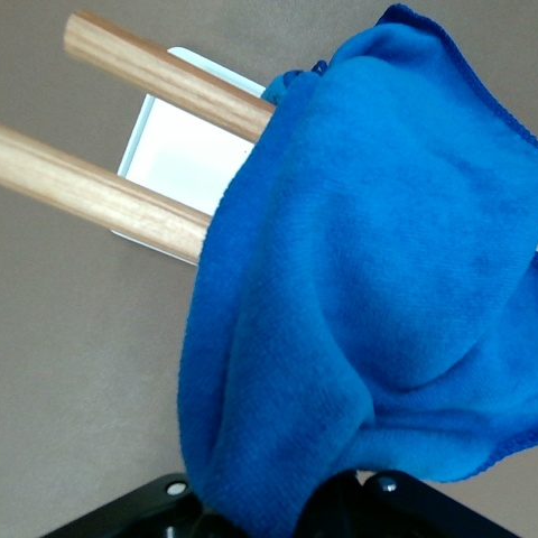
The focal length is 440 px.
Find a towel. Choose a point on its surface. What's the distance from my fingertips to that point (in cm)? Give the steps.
Where the fingertips would meet: at (295, 438), depth: about 16.4 cm
Towel: at (387, 281), depth: about 13.0 cm
Forward = object depth - fingertip depth = 13.0 - 16.4 = -3.4 cm
Right of the fingertips: about 3.0 cm
Down from the fingertips: about -6.0 cm
Total distance = sqrt(forward^2 + right^2 + down^2) = sqrt((-3.4)^2 + 3.0^2 + (-6.0)^2) = 7.5 cm
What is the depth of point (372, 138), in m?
0.141
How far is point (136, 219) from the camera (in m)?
0.117
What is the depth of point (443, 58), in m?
0.209
